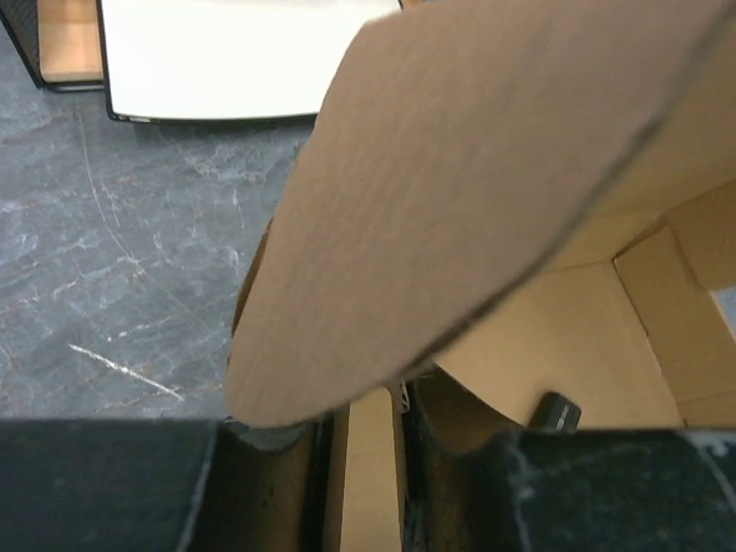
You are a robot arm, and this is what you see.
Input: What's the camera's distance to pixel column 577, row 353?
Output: That's 31.7 cm.
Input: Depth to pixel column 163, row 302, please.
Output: I'd say 28.5 cm.
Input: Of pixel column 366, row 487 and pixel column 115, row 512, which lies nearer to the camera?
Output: The closer one is pixel column 115, row 512.
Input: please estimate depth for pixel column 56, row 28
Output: Somewhere near 32.6 cm.
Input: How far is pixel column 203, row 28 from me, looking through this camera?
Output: 33.3 cm.
